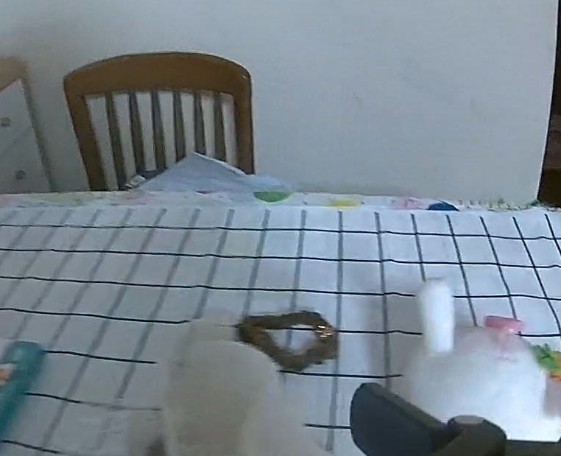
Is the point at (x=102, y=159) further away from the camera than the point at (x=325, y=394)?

yes

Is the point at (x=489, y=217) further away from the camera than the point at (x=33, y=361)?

yes

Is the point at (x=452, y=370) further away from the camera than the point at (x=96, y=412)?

no

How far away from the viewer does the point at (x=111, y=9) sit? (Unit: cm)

113.2

